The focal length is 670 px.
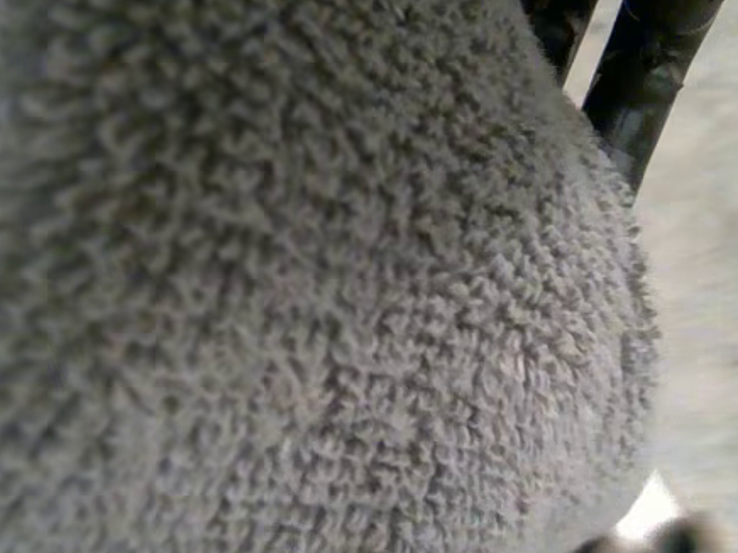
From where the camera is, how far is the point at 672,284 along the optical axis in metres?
0.517

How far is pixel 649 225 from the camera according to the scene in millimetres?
522

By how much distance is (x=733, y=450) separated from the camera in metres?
0.503

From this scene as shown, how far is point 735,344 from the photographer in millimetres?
498

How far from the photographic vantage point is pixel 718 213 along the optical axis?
0.498 meters

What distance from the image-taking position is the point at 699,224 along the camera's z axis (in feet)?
1.657

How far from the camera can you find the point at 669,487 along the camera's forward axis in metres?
0.526

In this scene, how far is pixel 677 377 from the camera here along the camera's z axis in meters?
0.519
